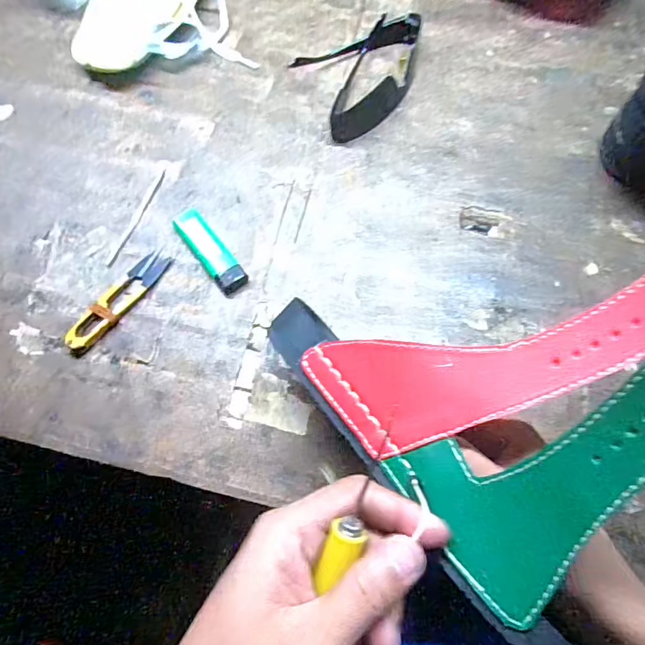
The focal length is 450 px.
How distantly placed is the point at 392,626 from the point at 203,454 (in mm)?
180

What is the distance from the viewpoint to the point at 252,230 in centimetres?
38.2

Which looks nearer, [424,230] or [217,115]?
[424,230]

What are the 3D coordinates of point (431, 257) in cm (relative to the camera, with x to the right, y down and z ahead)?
(8.9, -5.2, 36.6)

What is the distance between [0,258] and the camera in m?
0.372

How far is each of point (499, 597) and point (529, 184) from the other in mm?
328

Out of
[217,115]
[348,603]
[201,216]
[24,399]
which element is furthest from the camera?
[217,115]

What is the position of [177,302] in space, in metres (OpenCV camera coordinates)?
(-0.115, -0.015, 0.359)

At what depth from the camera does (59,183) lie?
39.7 centimetres

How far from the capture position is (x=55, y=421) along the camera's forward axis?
32.3cm

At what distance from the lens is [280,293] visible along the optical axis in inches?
14.20

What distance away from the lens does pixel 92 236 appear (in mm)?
381

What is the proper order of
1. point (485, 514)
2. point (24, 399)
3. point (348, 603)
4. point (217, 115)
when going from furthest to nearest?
point (217, 115) → point (24, 399) → point (485, 514) → point (348, 603)

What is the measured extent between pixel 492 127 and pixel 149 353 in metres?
0.354

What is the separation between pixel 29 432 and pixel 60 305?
0.329 ft

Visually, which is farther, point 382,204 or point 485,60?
point 485,60

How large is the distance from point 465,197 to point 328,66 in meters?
0.186

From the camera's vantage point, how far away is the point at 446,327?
345 millimetres

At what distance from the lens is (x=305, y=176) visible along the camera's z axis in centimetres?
39.8

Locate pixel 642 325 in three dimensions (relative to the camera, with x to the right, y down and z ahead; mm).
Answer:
(140, 2, 194)

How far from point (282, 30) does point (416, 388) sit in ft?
1.324

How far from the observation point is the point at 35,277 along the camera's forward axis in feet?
1.208

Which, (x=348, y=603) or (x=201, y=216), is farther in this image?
(x=201, y=216)
